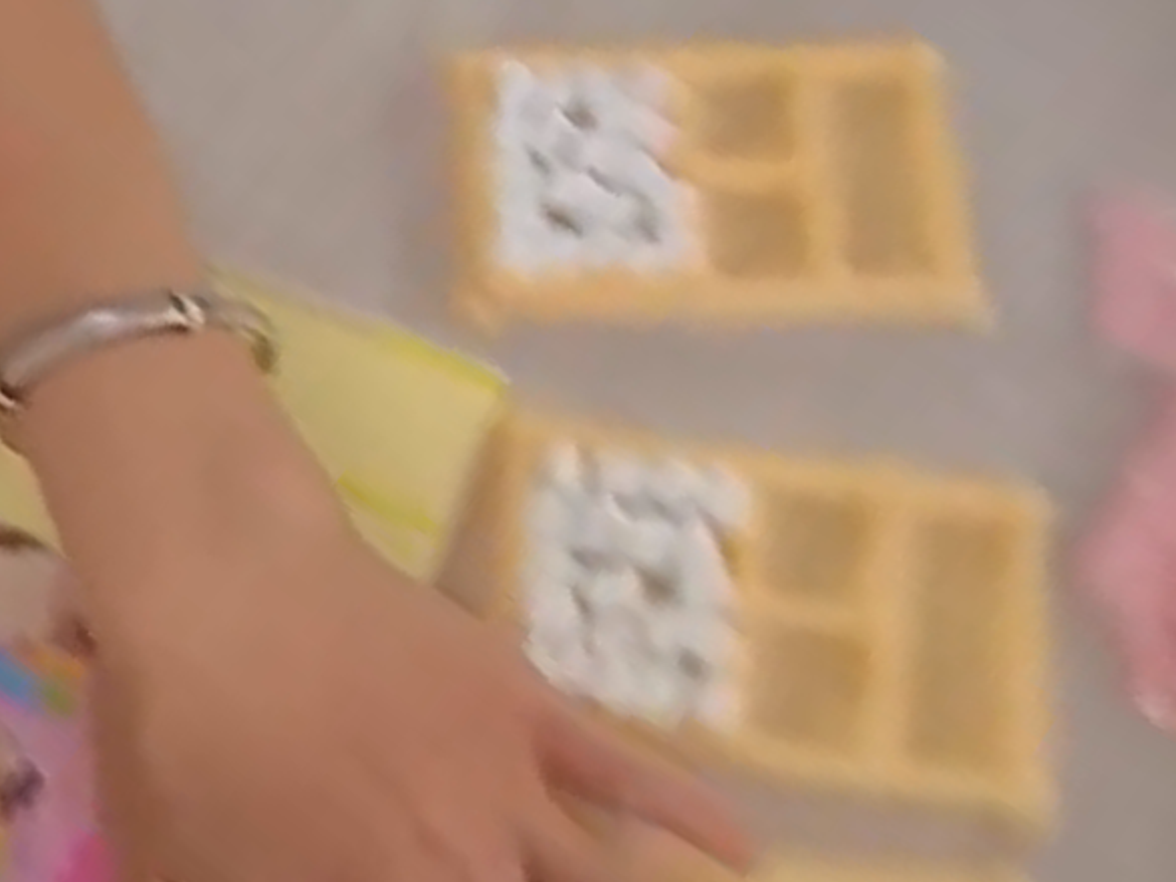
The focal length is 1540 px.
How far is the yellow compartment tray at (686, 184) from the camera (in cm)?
40.1
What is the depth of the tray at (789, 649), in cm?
36.8
